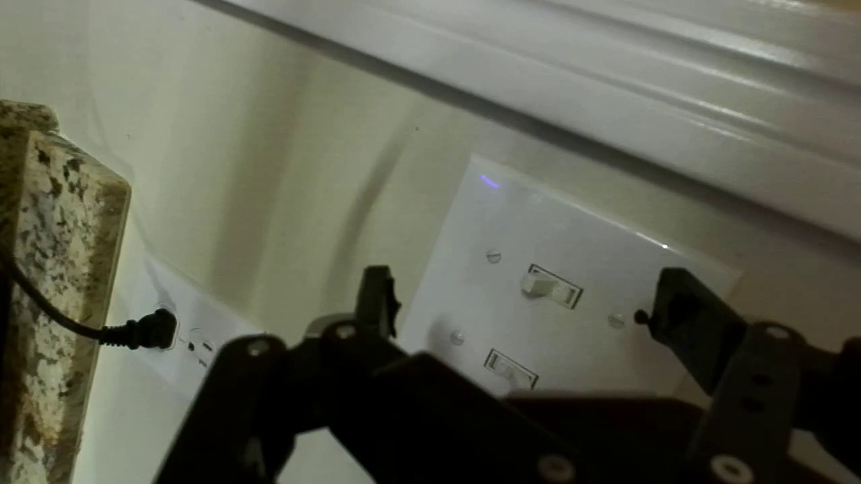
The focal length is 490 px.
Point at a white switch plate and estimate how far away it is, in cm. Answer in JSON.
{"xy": [587, 353], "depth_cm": 22.0}
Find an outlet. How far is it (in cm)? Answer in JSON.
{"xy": [213, 325], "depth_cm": 32.4}
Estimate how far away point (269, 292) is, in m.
0.301
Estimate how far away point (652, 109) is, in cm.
19.5
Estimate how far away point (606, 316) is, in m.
0.215
